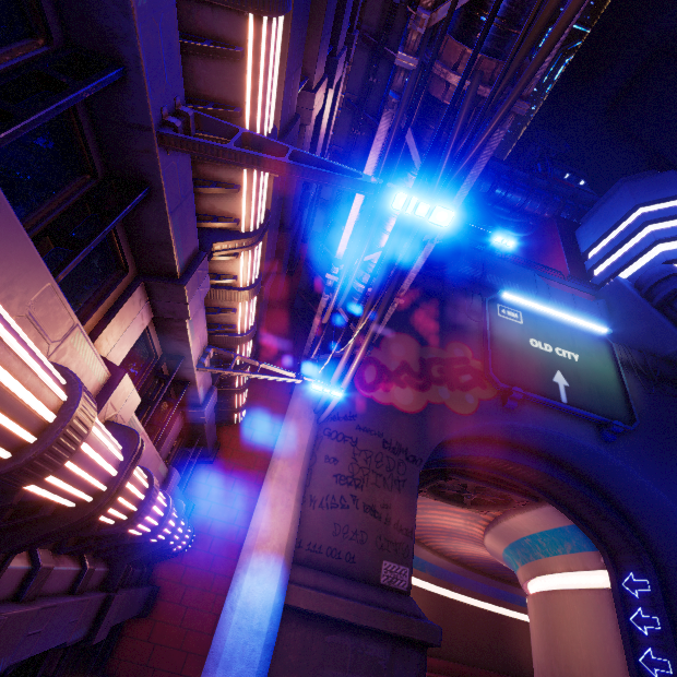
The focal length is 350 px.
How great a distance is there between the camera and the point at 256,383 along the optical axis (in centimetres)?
1575

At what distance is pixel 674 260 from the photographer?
85.2ft

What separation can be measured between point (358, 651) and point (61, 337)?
36.8 ft

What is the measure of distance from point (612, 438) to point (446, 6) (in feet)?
60.1

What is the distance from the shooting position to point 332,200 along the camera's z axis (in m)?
12.7

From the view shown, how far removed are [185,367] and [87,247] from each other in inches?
176

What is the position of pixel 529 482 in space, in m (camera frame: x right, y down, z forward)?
(10.52, 7.93, 19.46)

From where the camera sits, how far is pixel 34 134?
118 inches

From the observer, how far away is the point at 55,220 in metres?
3.27

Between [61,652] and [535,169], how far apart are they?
58.3m

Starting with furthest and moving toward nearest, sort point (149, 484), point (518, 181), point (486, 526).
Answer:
point (518, 181)
point (486, 526)
point (149, 484)

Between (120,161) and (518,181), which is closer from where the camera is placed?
(120,161)

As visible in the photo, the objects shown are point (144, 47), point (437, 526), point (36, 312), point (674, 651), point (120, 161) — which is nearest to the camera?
point (36, 312)

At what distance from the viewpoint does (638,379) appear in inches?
761

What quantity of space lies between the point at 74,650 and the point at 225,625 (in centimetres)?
419

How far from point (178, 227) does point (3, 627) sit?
15.9ft

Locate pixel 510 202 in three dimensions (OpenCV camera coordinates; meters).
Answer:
(19.66, -15.57, 39.99)

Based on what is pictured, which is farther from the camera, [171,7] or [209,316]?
[209,316]

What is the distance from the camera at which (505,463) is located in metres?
18.5

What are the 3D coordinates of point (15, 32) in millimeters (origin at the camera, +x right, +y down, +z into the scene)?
(-2421, -2296, 2581)

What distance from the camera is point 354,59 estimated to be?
9.21 m

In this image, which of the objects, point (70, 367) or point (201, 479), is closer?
point (70, 367)

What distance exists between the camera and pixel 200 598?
1130 cm
